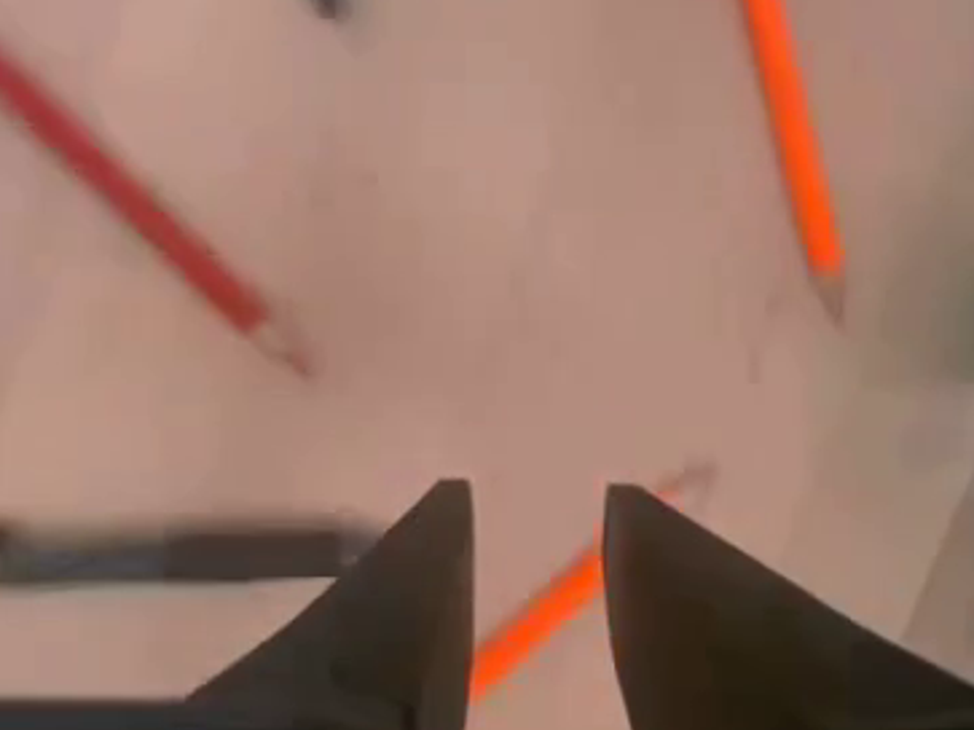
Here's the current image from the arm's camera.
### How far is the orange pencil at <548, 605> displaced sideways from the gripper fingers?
0.4 inches right.

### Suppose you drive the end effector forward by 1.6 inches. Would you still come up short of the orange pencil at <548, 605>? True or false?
True.

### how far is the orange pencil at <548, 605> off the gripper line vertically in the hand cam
2.7 inches down.

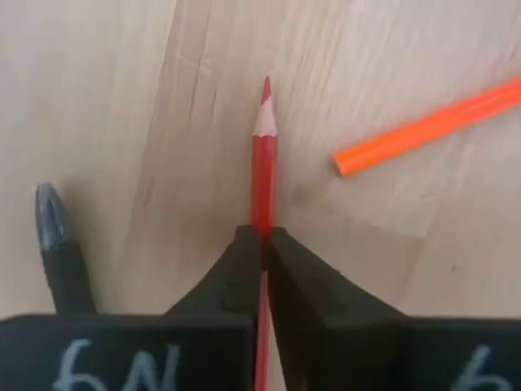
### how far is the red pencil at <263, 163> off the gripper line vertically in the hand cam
1.1 inches up.

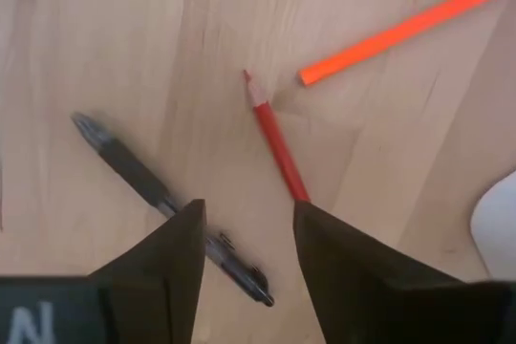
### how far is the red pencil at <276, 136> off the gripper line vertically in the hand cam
0.8 inches up.

